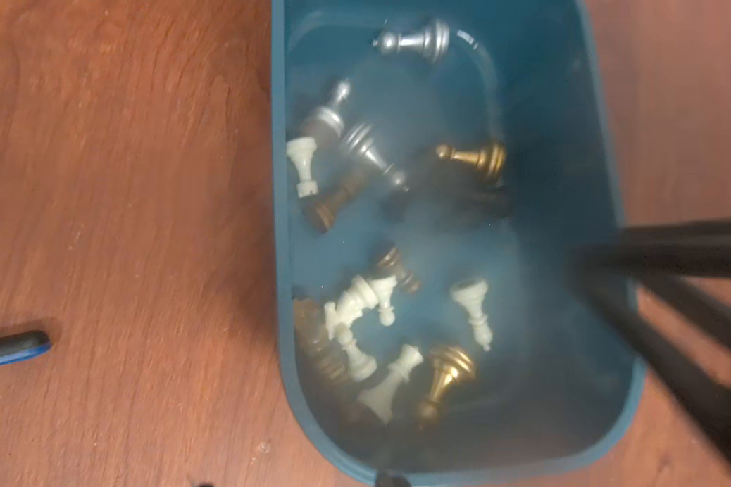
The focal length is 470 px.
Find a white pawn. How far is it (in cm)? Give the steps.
Position in the image: (374, 397)
Endpoints: (371, 410), (421, 355)
Size in the image = √((421 − 371)² + (410 − 355)²) = 74 px
Real size ≈ 3.7 cm
Distance from the camera = focal length × real size ÷ size in the image = 470 × 3.7 ÷ 74 = 23.5 cm
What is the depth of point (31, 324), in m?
0.218
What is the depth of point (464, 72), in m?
0.287
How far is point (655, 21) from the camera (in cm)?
34.1
